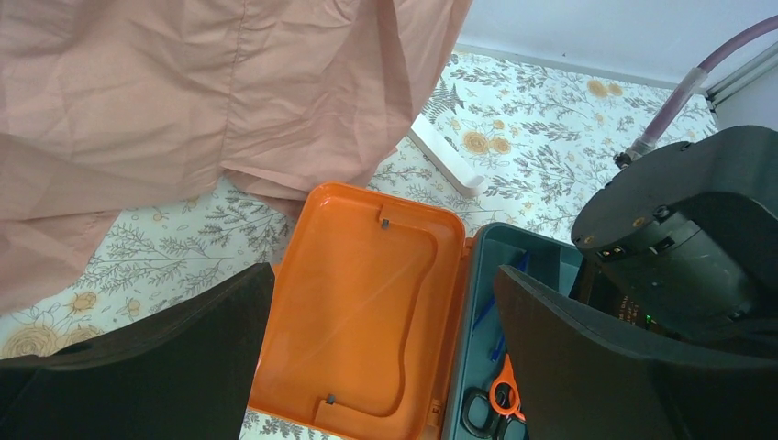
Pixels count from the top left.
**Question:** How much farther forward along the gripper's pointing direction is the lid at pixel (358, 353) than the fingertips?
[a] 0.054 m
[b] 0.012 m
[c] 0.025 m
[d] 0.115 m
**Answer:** [a]

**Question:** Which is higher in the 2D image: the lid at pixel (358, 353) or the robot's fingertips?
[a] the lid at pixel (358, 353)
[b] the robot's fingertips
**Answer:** [b]

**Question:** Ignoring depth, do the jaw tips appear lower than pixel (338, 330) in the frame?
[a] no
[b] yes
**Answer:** [a]

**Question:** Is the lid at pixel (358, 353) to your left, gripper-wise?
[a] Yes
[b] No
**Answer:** [a]

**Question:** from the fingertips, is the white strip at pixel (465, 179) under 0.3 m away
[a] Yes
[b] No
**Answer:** [b]

